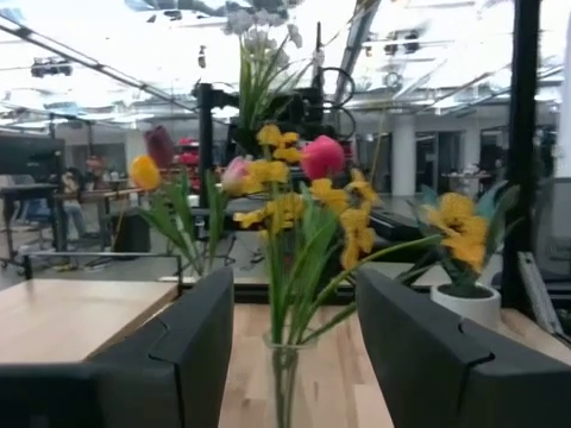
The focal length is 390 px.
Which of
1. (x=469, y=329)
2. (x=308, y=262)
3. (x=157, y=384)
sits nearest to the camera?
(x=157, y=384)

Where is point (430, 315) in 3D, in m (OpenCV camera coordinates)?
(0.028, 0.020, 0.076)

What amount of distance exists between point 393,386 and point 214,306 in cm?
4.3

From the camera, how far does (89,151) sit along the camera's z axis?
13.409ft

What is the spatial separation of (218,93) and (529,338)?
2.917 ft

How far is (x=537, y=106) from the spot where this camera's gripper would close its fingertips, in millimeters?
741

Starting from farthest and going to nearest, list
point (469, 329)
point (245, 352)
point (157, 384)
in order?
point (245, 352)
point (469, 329)
point (157, 384)

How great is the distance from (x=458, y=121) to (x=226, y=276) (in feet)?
13.245

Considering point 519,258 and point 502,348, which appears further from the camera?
point 519,258

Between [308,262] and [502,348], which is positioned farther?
[308,262]

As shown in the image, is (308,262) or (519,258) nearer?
(308,262)

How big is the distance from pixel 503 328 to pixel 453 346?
0.680 m

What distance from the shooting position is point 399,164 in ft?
12.063

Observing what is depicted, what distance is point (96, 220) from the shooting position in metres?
3.865

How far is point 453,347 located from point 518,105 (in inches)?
28.23

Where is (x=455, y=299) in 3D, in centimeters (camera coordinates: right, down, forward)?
(25.1, 12.7, 58.6)

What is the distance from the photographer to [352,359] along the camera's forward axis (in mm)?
549

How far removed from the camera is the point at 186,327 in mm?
68

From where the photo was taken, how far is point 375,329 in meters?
0.092

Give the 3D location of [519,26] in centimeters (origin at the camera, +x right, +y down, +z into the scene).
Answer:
(37.2, -29.9, 63.7)

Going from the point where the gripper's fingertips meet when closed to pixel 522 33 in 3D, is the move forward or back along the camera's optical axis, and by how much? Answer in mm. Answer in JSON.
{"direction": "forward", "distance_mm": 526}

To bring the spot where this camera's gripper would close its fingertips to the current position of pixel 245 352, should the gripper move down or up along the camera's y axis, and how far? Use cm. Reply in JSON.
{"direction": "down", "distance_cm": 18.8}

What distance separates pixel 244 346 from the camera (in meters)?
0.590

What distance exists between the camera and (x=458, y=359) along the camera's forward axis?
6.2 centimetres

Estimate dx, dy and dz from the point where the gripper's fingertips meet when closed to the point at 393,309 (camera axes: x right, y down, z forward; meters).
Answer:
(0.020, 0.000, -0.026)

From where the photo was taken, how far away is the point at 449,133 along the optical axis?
369.2 cm
